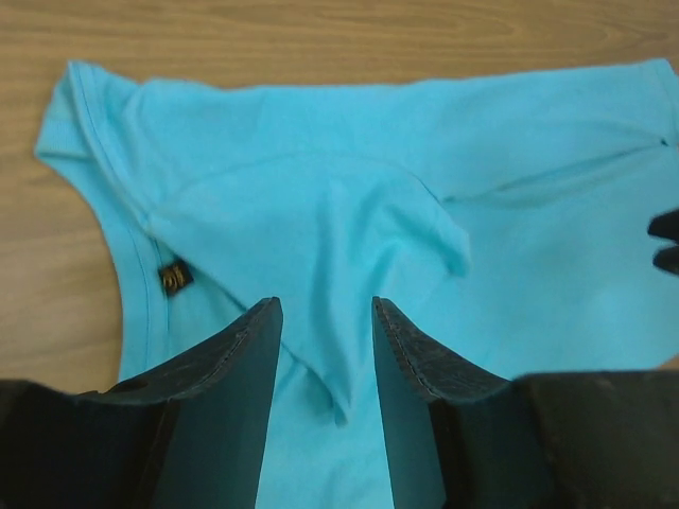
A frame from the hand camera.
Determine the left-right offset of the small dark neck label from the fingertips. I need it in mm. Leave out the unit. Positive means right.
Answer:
-84
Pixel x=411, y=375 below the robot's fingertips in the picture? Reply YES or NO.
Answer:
YES.
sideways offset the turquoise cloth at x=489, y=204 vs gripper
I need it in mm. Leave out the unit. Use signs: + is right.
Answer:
127
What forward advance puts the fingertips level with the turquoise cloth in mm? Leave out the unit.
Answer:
168
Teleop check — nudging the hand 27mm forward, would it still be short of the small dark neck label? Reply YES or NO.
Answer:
YES.
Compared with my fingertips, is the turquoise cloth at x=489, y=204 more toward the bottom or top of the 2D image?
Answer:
Top.
